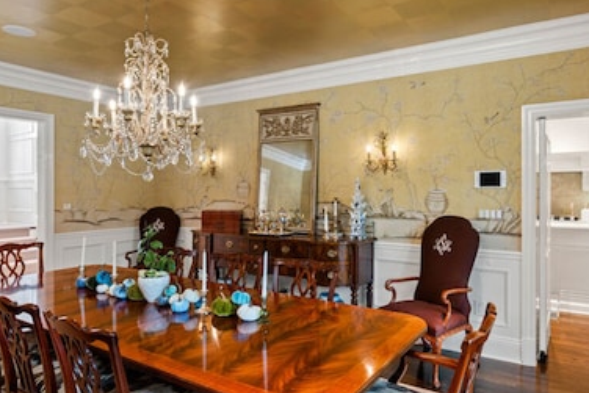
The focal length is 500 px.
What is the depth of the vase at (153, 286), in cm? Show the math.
Edges: (151, 269), (151, 303)
Physical size ≈ 18.4 cm
Size in pixels = 303 − 269 = 34 px
Distance = focal length × physical size / size in pixels = 500 × 18.4 / 34 = 270.6 cm
